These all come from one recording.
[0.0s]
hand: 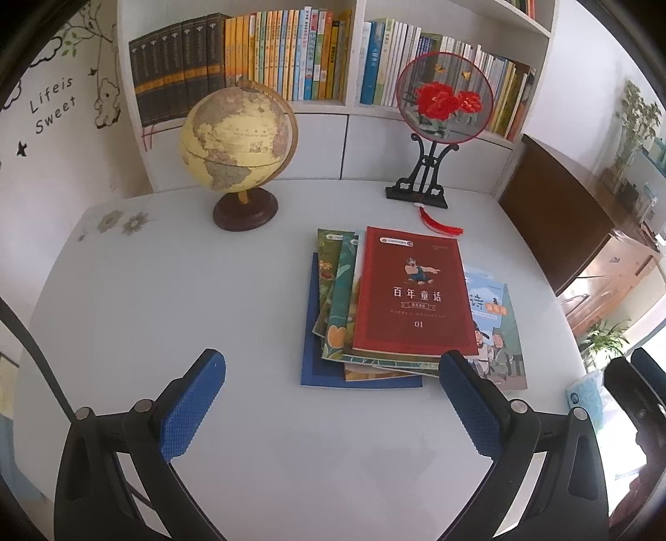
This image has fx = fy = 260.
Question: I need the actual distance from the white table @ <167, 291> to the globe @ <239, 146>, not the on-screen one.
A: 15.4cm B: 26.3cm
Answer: B: 26.3cm

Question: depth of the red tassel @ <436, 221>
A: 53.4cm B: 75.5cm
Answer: A: 53.4cm

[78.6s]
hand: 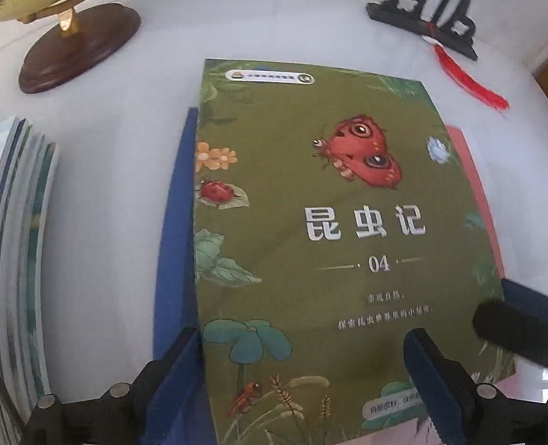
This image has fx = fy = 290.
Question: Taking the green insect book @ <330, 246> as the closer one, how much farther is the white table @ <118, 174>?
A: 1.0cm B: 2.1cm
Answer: B: 2.1cm

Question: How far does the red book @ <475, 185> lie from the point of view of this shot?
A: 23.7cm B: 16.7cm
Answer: B: 16.7cm

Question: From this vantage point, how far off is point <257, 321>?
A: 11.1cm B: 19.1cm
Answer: A: 11.1cm

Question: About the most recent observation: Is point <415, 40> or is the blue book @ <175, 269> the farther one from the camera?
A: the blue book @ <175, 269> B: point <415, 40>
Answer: B: point <415, 40>

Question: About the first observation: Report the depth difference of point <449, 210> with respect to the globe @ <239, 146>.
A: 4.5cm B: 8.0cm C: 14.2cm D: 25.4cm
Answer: D: 25.4cm

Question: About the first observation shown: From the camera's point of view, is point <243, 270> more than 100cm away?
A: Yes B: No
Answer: B: No

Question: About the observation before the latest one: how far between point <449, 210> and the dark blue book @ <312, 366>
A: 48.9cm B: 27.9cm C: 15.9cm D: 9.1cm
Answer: A: 48.9cm

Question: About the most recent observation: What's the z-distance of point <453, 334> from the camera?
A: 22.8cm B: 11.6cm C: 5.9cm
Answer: B: 11.6cm

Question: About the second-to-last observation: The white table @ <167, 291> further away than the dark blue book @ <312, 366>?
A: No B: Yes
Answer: B: Yes

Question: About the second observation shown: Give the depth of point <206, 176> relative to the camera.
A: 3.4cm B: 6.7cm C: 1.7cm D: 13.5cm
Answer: D: 13.5cm

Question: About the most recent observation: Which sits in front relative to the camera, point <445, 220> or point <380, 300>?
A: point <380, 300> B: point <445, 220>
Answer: A: point <380, 300>

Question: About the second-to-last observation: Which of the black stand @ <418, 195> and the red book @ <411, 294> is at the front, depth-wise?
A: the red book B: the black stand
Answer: A: the red book

